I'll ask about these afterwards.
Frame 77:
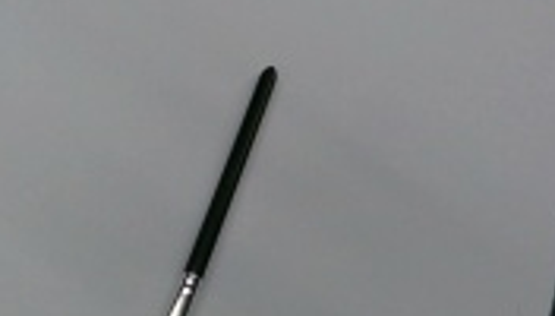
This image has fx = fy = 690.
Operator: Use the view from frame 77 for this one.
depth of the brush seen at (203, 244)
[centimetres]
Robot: The depth is 24.5 centimetres.
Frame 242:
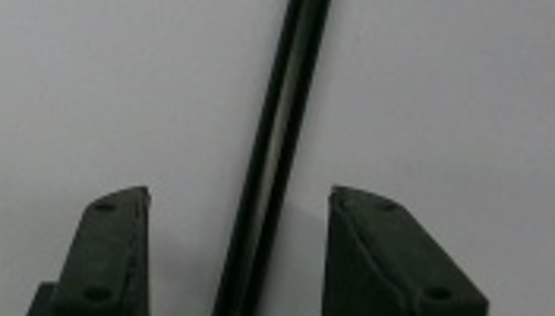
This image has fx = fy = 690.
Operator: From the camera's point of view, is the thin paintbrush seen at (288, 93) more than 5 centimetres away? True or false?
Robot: True
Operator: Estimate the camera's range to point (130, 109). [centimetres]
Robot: Approximately 12.4 centimetres.
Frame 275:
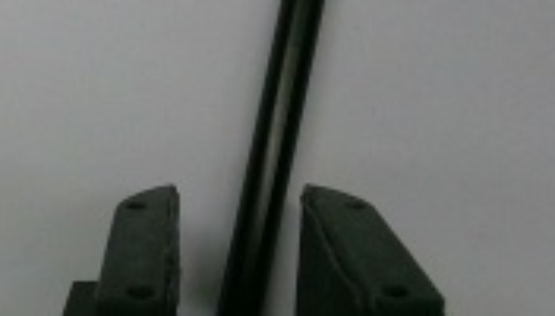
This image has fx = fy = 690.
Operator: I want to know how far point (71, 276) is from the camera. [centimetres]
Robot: Estimated at 11.3 centimetres.
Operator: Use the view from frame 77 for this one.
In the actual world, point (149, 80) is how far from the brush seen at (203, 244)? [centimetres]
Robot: Estimated: 7.5 centimetres.
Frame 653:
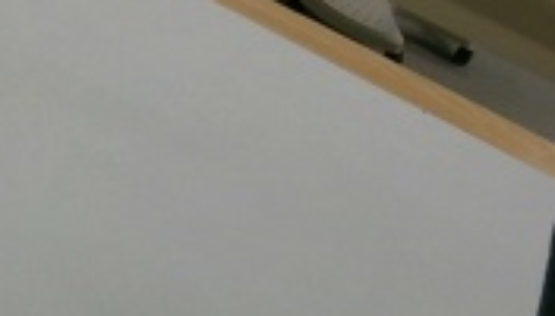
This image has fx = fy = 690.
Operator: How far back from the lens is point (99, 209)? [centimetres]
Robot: Close to 25.1 centimetres.
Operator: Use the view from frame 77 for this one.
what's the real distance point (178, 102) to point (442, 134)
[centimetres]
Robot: approx 11.6 centimetres
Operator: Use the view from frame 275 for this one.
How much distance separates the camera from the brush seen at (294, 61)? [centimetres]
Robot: 11.9 centimetres, roughly.
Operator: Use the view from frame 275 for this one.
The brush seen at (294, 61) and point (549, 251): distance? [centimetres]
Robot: Around 5.4 centimetres, point to point.
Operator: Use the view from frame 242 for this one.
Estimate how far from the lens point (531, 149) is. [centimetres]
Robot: 13.0 centimetres from the camera.
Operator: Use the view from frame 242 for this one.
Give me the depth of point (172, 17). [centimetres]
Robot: 12.7 centimetres.
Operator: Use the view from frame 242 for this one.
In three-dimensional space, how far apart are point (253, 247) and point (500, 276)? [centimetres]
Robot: ~4.4 centimetres
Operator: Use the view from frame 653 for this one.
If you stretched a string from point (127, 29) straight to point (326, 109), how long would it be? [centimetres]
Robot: 11.5 centimetres or so.
